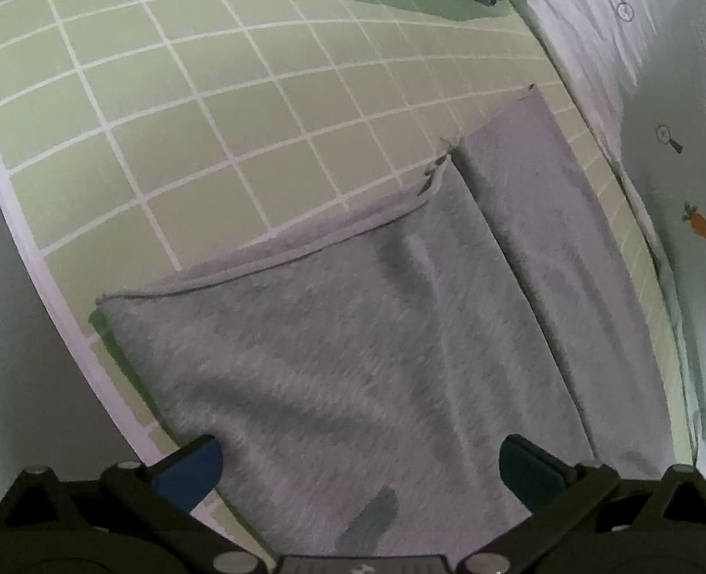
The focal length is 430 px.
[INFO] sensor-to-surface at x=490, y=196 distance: 0.280 m
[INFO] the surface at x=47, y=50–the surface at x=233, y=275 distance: 0.138 m
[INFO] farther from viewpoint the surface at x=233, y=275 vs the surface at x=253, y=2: The surface at x=253, y=2
